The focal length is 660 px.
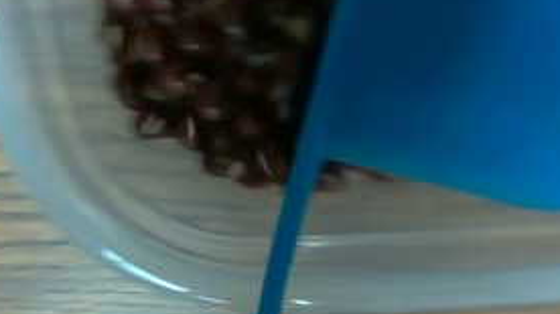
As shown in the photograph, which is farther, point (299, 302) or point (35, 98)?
point (299, 302)

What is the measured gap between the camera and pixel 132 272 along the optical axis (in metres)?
0.19

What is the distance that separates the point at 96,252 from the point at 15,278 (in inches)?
1.01

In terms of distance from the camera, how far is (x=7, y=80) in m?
0.16

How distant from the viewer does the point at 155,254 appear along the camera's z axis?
0.18 meters

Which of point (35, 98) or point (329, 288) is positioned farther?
point (329, 288)

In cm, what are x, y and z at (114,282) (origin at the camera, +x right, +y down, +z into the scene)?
(-4.8, 3.7, 18.8)

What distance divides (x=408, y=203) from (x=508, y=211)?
0.03 metres

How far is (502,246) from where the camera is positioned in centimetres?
19.4

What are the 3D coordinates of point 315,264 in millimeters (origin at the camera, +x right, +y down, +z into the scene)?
(10, 32, 191)

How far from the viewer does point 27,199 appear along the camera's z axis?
0.576ft

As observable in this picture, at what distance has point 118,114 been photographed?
0.555 feet

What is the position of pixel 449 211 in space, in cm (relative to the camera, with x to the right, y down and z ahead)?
(4.8, 1.6, 18.8)

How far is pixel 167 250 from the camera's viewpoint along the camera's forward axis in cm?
18.5

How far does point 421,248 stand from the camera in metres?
0.19

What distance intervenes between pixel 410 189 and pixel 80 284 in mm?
99

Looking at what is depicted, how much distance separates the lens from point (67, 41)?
161 millimetres

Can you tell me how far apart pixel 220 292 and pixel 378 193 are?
0.06m

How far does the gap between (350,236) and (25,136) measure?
0.09 metres
